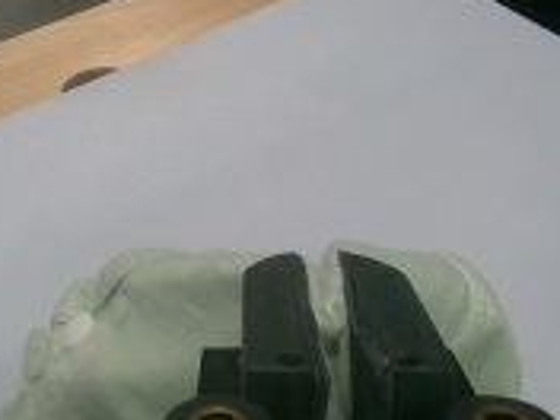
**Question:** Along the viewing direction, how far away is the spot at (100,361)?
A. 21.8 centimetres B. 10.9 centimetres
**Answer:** B.

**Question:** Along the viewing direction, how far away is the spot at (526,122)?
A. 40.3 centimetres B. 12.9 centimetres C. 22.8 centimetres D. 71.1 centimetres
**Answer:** A.

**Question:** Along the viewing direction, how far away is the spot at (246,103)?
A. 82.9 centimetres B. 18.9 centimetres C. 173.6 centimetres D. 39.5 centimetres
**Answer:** D.

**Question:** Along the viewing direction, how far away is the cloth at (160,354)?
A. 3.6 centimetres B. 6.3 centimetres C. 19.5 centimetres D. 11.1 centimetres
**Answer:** D.

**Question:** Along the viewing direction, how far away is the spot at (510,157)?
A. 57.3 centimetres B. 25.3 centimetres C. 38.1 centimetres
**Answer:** C.

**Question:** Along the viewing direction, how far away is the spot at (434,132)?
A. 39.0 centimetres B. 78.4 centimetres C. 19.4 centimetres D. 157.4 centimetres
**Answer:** A.

